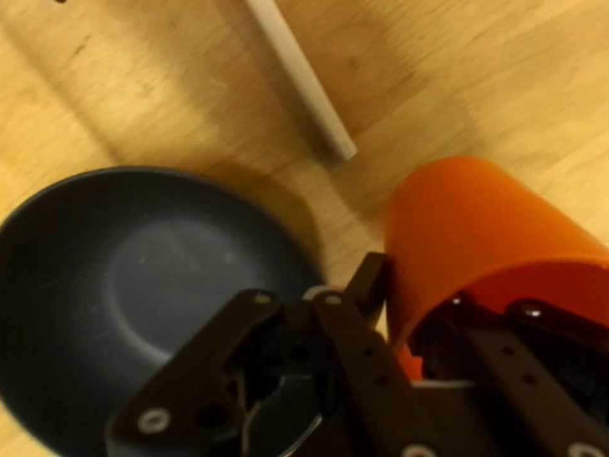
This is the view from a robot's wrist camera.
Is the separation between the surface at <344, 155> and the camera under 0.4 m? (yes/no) Yes
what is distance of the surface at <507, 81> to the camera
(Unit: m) Around 0.244 m
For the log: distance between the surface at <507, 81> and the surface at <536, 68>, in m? Around 0.016 m
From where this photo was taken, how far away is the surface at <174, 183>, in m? Around 0.209 m
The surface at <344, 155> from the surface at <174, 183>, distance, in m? Around 0.091 m
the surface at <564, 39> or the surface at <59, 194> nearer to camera The surface at <59, 194>
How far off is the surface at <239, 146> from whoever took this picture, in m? Around 0.254 m
